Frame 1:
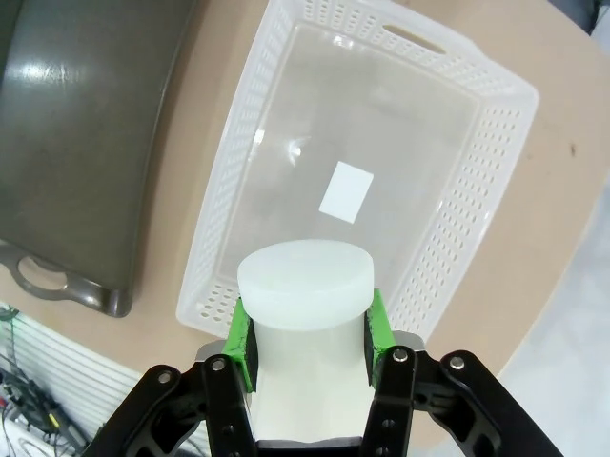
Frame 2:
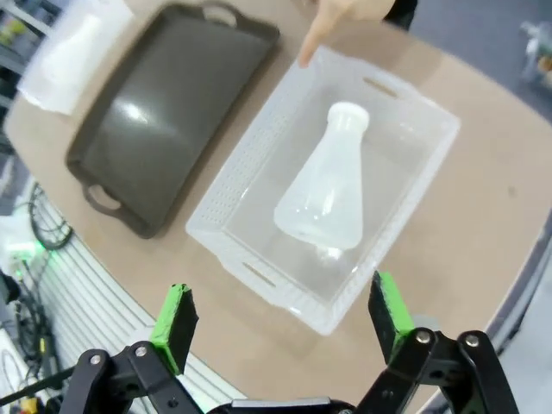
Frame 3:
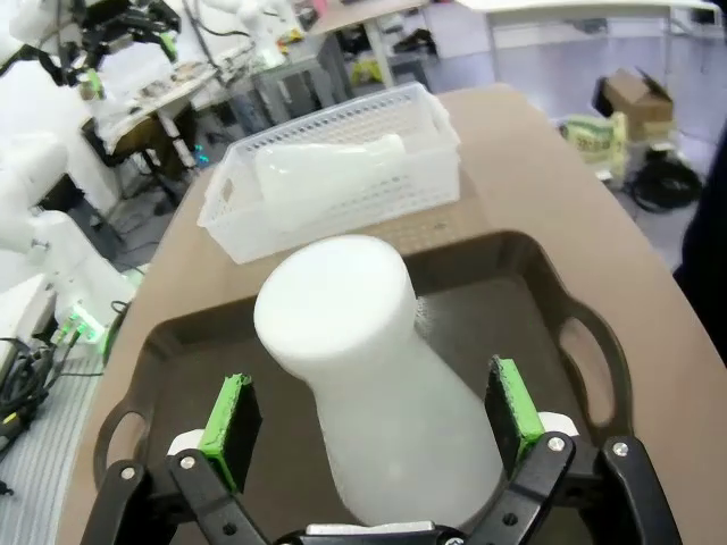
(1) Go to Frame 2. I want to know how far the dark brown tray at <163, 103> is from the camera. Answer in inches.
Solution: 19.1
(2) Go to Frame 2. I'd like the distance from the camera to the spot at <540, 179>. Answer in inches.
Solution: 13.2
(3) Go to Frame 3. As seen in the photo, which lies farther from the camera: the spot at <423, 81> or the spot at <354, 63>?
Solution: spot at <354, 63>
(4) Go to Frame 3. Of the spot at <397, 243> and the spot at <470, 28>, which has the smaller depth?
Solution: spot at <397, 243>
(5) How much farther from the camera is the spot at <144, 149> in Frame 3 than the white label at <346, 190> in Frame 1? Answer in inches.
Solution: 84.9
